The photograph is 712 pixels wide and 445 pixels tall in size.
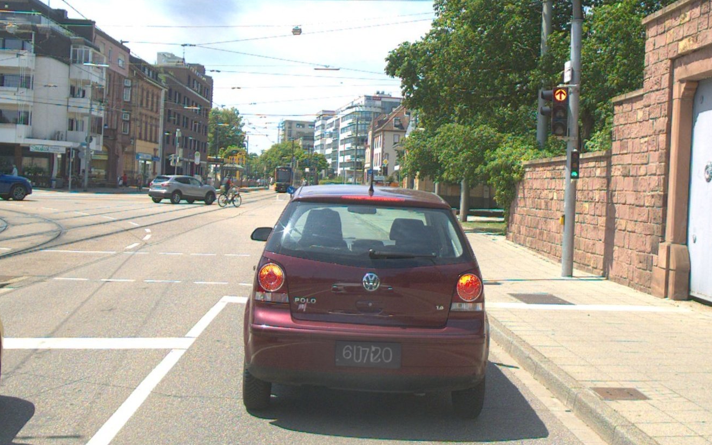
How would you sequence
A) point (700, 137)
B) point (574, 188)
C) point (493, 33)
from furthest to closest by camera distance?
point (493, 33) > point (574, 188) > point (700, 137)

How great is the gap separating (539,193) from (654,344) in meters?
12.4

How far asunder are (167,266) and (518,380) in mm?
8879

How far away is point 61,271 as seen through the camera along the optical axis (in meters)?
13.6

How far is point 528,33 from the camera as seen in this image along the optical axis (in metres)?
25.8

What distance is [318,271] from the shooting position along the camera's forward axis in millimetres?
5401

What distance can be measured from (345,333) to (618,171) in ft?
34.1

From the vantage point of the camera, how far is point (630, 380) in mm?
6587

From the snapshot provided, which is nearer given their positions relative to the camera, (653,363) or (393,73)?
(653,363)

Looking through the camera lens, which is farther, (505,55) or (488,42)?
(505,55)

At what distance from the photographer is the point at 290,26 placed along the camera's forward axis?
42.1m

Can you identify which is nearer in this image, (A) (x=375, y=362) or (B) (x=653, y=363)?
(A) (x=375, y=362)

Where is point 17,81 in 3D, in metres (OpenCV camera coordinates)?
(-27.48, -10.85, 70.50)

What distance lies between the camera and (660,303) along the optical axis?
37.6 feet

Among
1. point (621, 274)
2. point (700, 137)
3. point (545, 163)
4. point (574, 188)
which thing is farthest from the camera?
point (545, 163)

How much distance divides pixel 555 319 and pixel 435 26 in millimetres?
17624

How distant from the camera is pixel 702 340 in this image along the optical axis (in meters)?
8.44

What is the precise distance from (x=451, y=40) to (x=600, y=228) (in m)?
12.5

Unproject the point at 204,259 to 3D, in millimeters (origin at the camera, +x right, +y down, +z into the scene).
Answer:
(-2799, 649, 16209)

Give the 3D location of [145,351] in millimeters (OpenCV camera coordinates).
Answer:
(-1798, 1052, 7539)

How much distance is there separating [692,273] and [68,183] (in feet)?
210

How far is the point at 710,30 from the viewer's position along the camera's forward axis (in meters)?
11.0

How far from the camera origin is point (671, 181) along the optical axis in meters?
12.3
